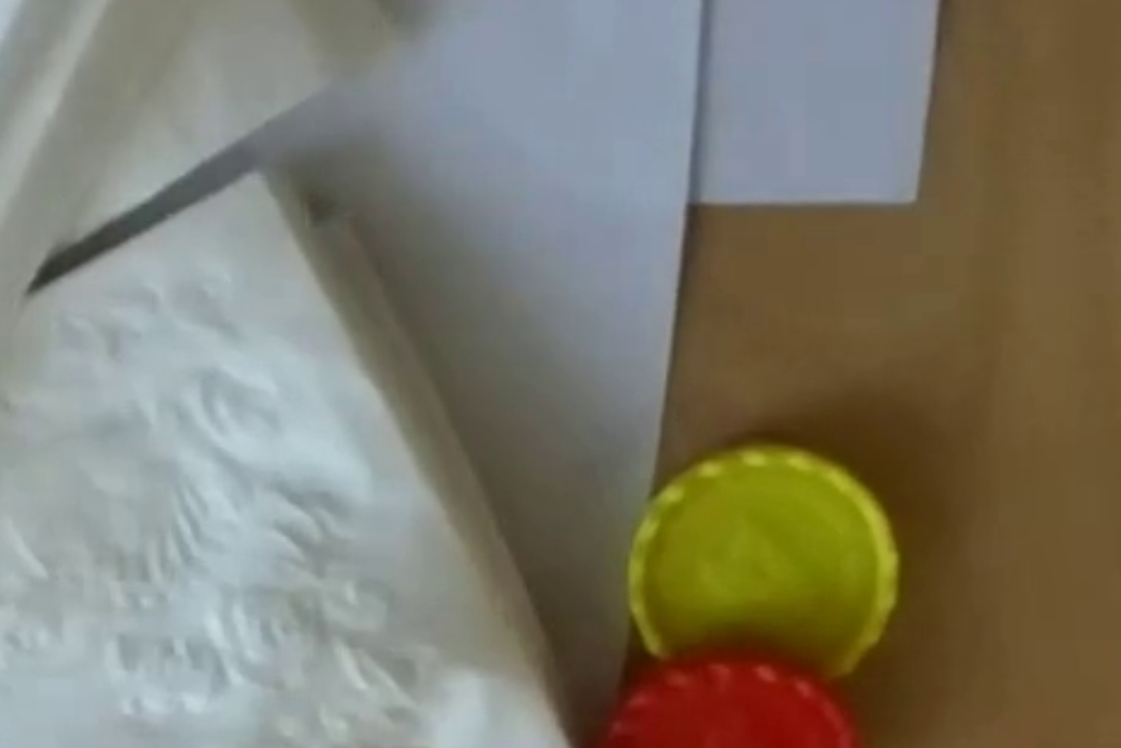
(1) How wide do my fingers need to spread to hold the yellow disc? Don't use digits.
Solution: Three centimetres
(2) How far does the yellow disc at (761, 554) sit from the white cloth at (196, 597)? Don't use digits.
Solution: Seven centimetres
